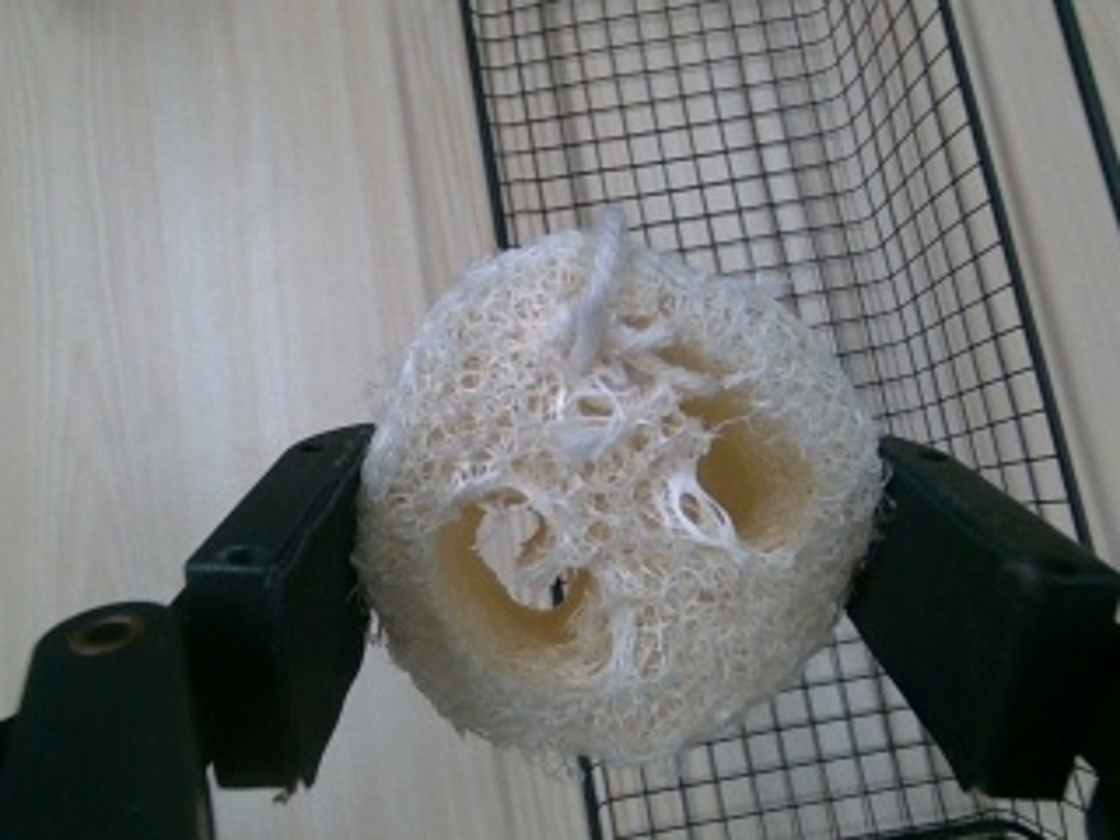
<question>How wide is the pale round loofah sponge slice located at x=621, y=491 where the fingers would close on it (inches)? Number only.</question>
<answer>2.0</answer>
